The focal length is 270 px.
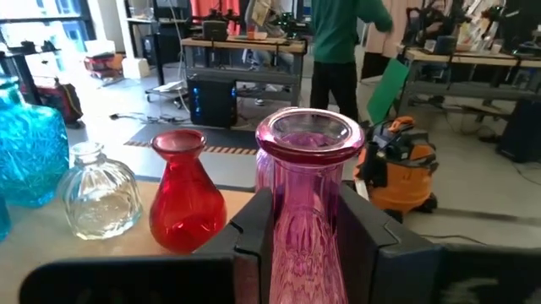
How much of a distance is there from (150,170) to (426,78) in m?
2.901

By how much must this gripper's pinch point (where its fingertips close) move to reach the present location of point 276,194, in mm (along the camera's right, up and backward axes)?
(-10, 4, 13)

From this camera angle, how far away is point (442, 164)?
8.312ft

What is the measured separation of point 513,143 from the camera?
8.862 ft

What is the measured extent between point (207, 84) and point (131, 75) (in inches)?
94.39

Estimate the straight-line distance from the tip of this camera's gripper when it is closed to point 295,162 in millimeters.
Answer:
28

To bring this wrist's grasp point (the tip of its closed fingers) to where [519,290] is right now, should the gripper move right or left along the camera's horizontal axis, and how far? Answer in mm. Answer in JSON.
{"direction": "right", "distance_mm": 21}

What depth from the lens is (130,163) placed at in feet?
7.473

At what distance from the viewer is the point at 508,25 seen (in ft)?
9.174

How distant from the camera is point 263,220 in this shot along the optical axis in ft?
0.247

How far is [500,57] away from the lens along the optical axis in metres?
2.613

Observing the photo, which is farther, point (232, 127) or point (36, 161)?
point (232, 127)

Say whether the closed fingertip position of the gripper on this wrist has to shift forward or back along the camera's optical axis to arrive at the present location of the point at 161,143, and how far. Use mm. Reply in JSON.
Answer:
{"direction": "forward", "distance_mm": 103}

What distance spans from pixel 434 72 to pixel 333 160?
3.346 m

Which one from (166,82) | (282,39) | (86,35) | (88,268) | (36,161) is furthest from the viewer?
(86,35)

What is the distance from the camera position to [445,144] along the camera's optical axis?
2.908 meters

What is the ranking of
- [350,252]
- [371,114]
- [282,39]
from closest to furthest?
[350,252], [282,39], [371,114]

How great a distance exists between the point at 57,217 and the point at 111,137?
9.160 feet

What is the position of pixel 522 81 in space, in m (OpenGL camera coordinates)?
(2.664, 0.761, -2.929)

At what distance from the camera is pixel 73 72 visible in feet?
13.756

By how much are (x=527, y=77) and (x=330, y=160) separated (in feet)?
12.903

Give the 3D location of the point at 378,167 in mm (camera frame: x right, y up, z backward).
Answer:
(610, -94, -1633)

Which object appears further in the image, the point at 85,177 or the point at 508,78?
the point at 508,78

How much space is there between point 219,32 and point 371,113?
6.583 feet

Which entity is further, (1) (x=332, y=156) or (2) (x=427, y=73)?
(2) (x=427, y=73)

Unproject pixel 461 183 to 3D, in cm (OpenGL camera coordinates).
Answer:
(154.9, -26.5, -226.4)

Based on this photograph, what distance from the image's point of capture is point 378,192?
5.550 feet
